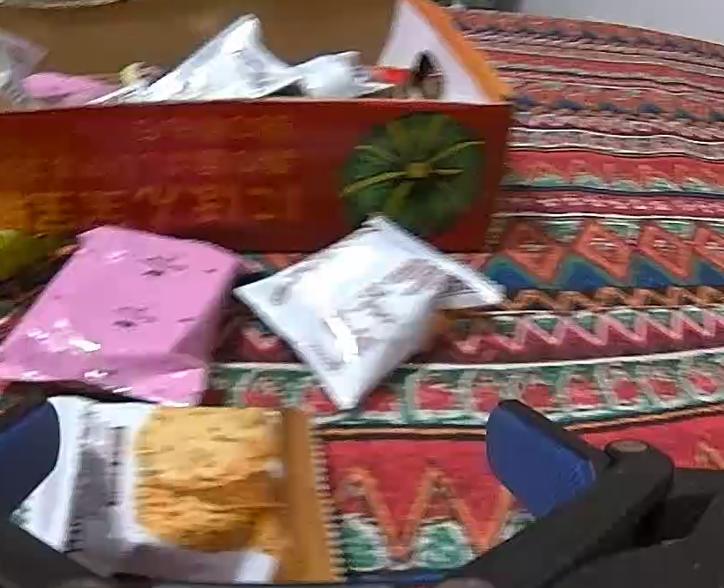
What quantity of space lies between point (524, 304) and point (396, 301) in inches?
2.64

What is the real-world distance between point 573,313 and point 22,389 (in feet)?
0.682

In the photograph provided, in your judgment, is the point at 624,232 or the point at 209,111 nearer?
the point at 209,111

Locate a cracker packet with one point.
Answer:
(202, 485)

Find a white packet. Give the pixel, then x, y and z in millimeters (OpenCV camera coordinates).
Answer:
(361, 309), at (0, 5, 215)

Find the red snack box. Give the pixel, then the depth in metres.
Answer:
(142, 179), 0.241 metres

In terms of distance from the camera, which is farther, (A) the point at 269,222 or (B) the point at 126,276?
(A) the point at 269,222

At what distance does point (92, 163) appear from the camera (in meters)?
0.233

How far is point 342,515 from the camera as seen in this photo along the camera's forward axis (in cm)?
17.5

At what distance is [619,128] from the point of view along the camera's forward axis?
421mm

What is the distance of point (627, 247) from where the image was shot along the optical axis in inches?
11.70

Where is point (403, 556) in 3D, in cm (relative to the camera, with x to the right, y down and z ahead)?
(1.2, 7.0, 16.6)

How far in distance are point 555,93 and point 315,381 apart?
348 mm

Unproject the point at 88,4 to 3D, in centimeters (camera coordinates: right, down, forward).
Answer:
(-18.5, -19.9, 39.2)

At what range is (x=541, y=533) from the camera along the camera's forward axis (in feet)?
0.234

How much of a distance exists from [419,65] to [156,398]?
10.41 inches

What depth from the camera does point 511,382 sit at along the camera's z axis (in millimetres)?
222

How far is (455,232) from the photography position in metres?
0.275

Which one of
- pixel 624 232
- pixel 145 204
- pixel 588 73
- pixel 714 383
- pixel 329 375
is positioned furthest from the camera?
pixel 588 73

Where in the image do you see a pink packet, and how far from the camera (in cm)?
(123, 317), 20.4 cm

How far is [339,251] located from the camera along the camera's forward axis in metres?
0.229
